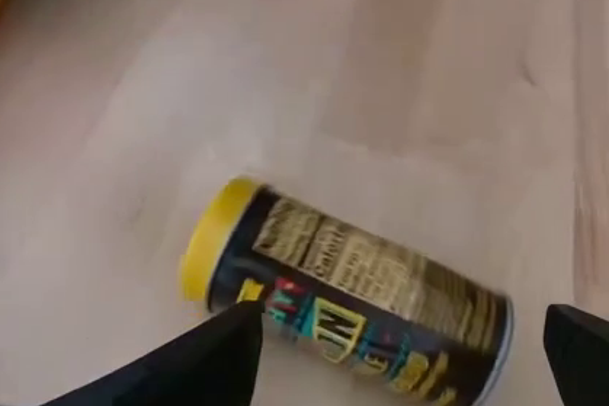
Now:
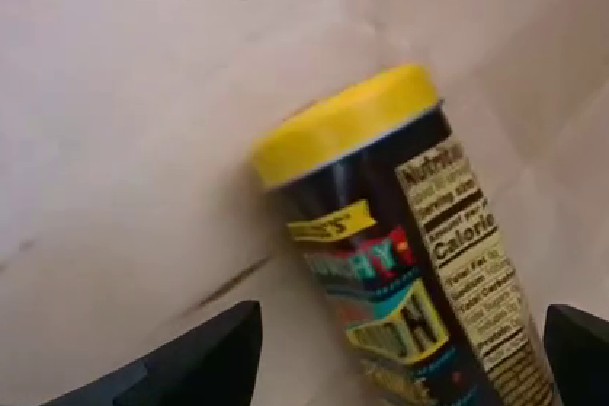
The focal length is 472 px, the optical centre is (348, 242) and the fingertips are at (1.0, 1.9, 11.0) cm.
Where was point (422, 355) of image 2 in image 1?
[353, 340]
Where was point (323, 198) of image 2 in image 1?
[225, 292]
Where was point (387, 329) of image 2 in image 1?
[322, 340]
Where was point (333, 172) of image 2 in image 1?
[219, 276]
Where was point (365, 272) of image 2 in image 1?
[280, 316]
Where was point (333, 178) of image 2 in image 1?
[221, 279]
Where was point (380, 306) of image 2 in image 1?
[304, 330]
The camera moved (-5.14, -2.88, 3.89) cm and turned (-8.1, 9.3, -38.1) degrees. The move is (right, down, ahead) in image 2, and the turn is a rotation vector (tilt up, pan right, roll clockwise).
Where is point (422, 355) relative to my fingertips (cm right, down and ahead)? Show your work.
Same point in image 1: (353, 340)
Lens distortion: small
Without the rotation = (353, 340) rotated by (8.1, -9.3, 38.1) degrees = (241, 235)
Disparity in x = 241 − 422 = -181 px
Pixels from centre = 241 − 348 = -107 px
Depth = (focal length × move right − pixels from centre × move ahead) / disparity = (472 × (-5.14) − (-107) × 3.89) / (-181) = (-2426.08 − (-416.23)) / (-181) = -2009.85 / (-181) = 11.1 cm
Right of the camera = (x − centre x) × depth / focal length = (422 − 348) × 11.1 / 472 = 1.7 cm
Down from the camera = (y − centre y) × depth / focal length = (355 − 242) × 11.1 / 472 = 2.7 cm
Offset = (right, down, depth) − fingertips = (1.7, 2.7, 11.1) − (1.0, 1.9, 11.0) = (0.7, 0.8, 0.1) cm
Would the fingertips close on that exact spot? yes
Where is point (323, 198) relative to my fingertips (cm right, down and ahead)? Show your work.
Same point in image 1: (225, 292)
Lens distortion: small
Without the rotation = (225, 292) rotated by (8.1, -9.3, 38.1) degrees = (160, 113)
Disparity in x = 160 − 323 = -163 px
Pixels from centre = 160 − 348 = -188 px
Depth = (focal length × move right − pixels from centre × move ahead) / disparity = (472 × (-5.14) − (-188) × 3.89) / (-163) = (-2426.08 − (-731.32)) / (-163) = -1694.76 / (-163) = 10.4 cm
Right of the camera = (x − centre x) × depth / focal length = (323 − 348) × 10.4 / 472 = -0.6 cm
Down from the camera = (y − centre y) × depth / focal length = (198 − 242) × 10.4 / 472 = -1.0 cm
Offset = (right, down, depth) − fingertips = (-0.6, -1.0, 10.4) − (1.0, 1.9, 11.0) = (-1.6, -2.9, -0.6) cm
Would the fingertips close on that exact spot? no
